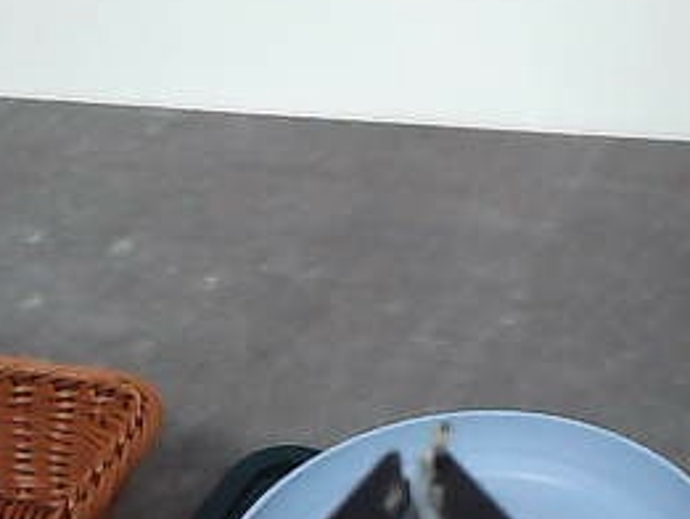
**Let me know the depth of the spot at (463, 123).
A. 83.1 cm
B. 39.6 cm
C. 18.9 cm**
A. 83.1 cm

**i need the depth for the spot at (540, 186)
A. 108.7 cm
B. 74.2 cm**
B. 74.2 cm

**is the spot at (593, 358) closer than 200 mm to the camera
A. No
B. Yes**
A. No

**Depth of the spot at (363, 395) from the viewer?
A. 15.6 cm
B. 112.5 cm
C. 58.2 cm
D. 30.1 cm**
C. 58.2 cm

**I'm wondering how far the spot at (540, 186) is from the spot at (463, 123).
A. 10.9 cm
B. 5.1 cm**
A. 10.9 cm

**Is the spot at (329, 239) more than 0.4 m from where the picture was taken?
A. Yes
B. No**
A. Yes

